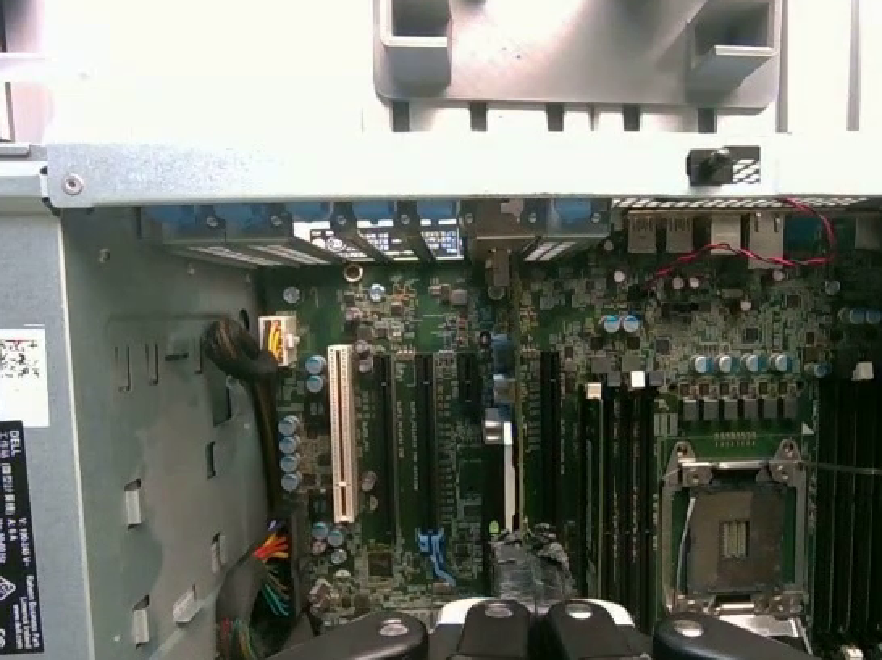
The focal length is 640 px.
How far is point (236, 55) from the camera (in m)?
0.321
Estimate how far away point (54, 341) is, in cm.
17.0
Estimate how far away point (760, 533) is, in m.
0.332
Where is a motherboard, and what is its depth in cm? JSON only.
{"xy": [606, 412], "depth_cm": 32.1}
